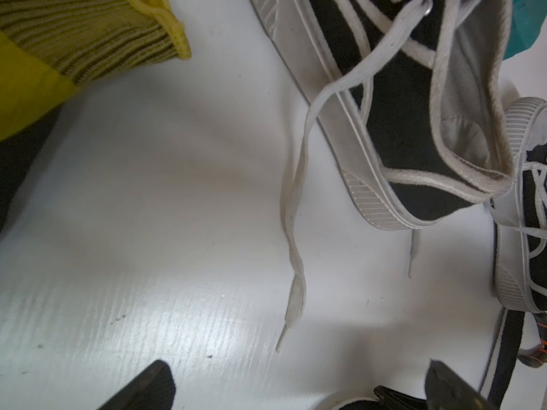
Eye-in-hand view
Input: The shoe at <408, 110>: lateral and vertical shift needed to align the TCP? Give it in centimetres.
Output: Right 5.3 centimeters / up 8.0 centimeters.
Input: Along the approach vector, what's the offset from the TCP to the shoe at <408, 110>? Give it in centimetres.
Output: Roughly 7.3 centimeters.
